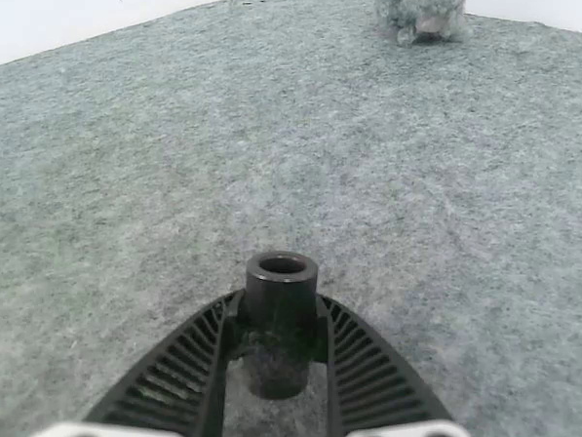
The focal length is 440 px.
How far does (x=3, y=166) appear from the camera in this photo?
0.251 metres

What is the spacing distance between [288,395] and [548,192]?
5.85 inches

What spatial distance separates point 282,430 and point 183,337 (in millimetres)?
42

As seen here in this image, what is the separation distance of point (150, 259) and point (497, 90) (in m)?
0.237

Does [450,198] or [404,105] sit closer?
[450,198]

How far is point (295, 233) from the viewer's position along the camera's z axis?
0.595 feet

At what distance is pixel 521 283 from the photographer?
155 mm

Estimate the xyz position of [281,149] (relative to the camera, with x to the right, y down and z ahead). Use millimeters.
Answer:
(-5, -38, 242)

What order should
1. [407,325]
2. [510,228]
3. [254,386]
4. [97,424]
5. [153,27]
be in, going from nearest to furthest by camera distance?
[97,424], [254,386], [407,325], [510,228], [153,27]

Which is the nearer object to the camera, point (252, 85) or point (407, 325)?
point (407, 325)

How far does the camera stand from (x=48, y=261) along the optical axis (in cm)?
18.6

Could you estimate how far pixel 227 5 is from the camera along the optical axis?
1.571 ft

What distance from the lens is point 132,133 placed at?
27.2 cm

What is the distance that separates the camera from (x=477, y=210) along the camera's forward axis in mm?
187

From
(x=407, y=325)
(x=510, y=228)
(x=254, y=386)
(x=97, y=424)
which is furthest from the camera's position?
(x=510, y=228)

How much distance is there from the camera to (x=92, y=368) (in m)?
0.138

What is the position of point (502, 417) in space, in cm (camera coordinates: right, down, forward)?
(5.9, 5.5, 12.2)

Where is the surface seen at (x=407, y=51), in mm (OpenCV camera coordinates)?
(93, -132, 345)

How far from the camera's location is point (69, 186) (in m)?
0.230

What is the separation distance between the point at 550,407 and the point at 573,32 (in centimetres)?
34.5

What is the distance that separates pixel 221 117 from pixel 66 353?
0.579 feet

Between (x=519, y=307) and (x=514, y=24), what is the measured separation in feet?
1.054

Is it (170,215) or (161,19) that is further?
(161,19)
